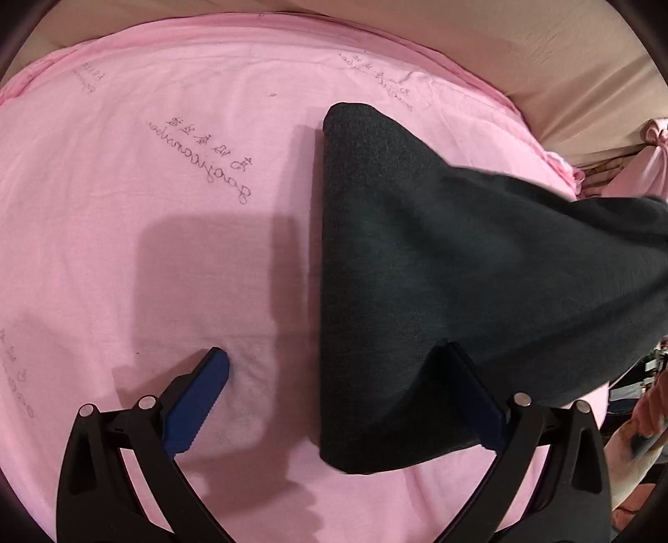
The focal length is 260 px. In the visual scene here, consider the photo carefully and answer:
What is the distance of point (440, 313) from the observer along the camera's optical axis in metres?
0.114

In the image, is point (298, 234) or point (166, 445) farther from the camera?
point (298, 234)

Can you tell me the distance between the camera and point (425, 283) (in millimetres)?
116

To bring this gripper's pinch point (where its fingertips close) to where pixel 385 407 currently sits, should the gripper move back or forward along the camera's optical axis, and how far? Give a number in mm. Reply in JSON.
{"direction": "back", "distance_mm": 37}

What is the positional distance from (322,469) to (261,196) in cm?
13.8

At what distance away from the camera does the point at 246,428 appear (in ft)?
0.297

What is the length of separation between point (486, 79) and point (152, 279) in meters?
0.512

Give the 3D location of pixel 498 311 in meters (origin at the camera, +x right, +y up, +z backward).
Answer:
(0.092, -0.022, -0.120)

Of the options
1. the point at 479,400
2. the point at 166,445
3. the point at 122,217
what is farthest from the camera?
the point at 122,217

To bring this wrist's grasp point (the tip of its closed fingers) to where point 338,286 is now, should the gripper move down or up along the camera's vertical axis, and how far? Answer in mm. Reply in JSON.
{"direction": "up", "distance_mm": 29}

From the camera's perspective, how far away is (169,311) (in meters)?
0.094

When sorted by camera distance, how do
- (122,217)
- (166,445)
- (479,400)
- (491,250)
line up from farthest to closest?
1. (491,250)
2. (122,217)
3. (479,400)
4. (166,445)

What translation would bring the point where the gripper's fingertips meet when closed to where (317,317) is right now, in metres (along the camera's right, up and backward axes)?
(-0.007, 0.014, 0.013)

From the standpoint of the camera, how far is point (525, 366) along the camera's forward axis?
0.350ft

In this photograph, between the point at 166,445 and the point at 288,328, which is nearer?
the point at 166,445

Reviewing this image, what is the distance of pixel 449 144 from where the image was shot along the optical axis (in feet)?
0.677

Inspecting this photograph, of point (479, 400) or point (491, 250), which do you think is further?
point (491, 250)

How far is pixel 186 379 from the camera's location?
7.6 centimetres

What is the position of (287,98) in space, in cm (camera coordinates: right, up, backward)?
(-3.4, 12.8, -15.6)

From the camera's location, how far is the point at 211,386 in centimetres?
8.6

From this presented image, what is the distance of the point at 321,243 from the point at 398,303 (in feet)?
0.161

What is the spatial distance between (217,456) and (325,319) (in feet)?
0.265

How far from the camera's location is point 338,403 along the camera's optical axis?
96 mm

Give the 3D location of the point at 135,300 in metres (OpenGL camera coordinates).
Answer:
(-0.086, -0.013, -0.088)

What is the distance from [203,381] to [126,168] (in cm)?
12.2

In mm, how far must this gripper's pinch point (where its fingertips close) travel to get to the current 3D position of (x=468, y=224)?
102

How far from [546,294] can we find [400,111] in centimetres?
19.4
